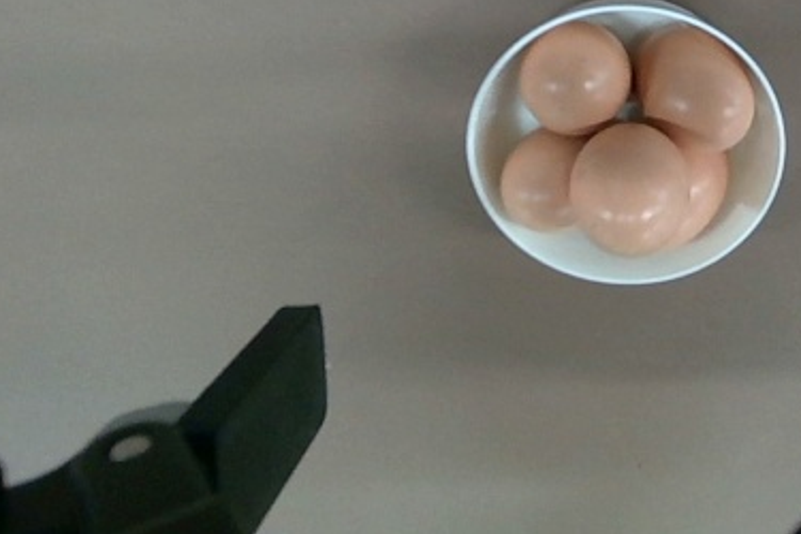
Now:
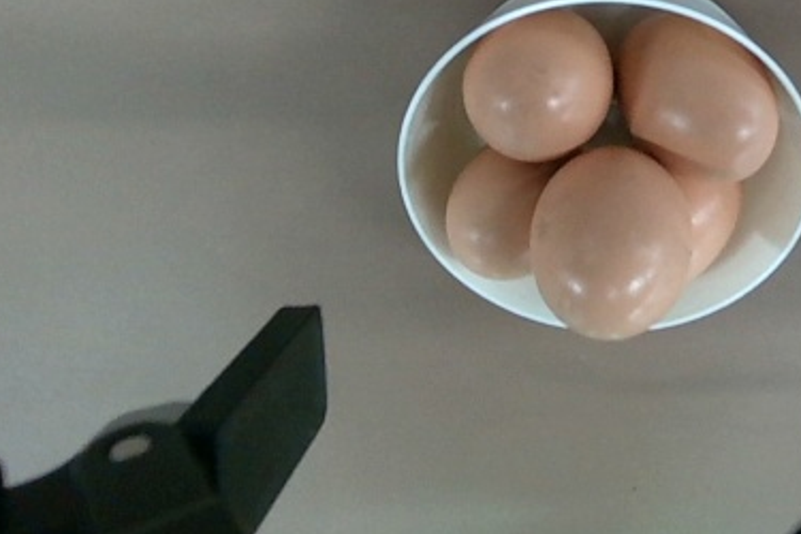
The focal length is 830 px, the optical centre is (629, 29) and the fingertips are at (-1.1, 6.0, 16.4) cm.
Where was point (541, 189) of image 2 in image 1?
[577, 153]
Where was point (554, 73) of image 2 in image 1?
[589, 63]
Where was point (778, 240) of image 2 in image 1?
[756, 205]
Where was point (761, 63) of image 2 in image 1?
[742, 61]
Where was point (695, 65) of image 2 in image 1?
[693, 62]
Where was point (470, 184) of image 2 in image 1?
[522, 155]
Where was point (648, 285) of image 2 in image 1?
[656, 216]
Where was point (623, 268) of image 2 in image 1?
[639, 203]
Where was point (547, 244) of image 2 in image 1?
[584, 186]
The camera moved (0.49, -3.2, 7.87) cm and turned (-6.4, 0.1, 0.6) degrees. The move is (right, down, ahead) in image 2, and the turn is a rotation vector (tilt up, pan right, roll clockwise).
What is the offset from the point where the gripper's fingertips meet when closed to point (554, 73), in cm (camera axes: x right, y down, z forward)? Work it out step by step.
Match in image 1: (589, 63)
Lens distortion: small
Without the rotation = (589, 63) rotated by (6.4, -0.1, -0.6) degrees = (587, -29)
Shift in y = -29 − 73 = -102 px
Pixels from centre = -29 − 29 = -58 px
Depth = (focal length × move down − pixels from centre × move ahead) / shift = (830 × (-3.2) − (-58) × 7.87) / (-102) = (-2656 − (-456.46)) / (-102) = -2199.54 / (-102) = 21.6 cm
Right of the camera = (x − centre x) × depth / focal length = (554 − 629) × 21.6 / 830 = -2.0 cm
Down from the camera = (y − centre y) × depth / focal length = (73 − 29) × 21.6 / 830 = 1.1 cm
Offset = (right, down, depth) − fingertips = (-2.0, 1.1, 21.6) − (-1.1, 6.0, 16.4) = (-0.9, -4.9, 5.2) cm
Is that point where the fingertips would close? no
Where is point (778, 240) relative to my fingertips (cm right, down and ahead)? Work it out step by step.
Match in image 1: (756, 205)
Lens distortion: small
Without the rotation = (756, 205) rotated by (6.4, -0.1, -0.6) degrees = (754, 109)
Shift in y = 109 − 240 = -131 px
Pixels from centre = 109 − 29 = 80 px
Depth = (focal length × move down − pixels from centre × move ahead) / shift = (830 × (-3.2) − 80 × 7.87) / (-131) = (-2656 − 629.6) / (-131) = -3285.6 / (-131) = 25.1 cm
Right of the camera = (x − centre x) × depth / focal length = (778 − 629) × 25.1 / 830 = 4.5 cm
Down from the camera = (y − centre y) × depth / focal length = (240 − 29) × 25.1 / 830 = 6.4 cm
Offset = (right, down, depth) − fingertips = (4.5, 6.4, 25.1) − (-1.1, 6.0, 16.4) = (5.6, 0.4, 8.7) cm
Is that point where the fingertips would close? no
